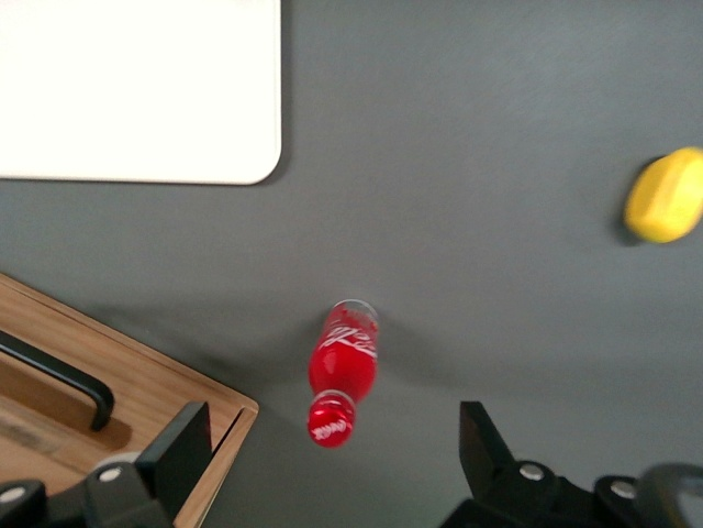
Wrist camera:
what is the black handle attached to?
it's on the wooden piece at the lower left.

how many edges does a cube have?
a cube has 12 edges.

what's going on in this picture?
a robot's wrist camera looks down at a grey surface with a small red bottle, a yellow object, a white panel and a wooden piece with a black handle, with black gripper parts along the bottom edge.

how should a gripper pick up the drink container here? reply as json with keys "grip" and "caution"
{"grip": "close the jaws gently around the middle of the body", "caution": "don't squeeze too hard, it could dent or slip"}

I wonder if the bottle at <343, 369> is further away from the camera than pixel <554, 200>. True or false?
false

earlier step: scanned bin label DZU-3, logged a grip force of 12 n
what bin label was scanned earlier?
DZU-3

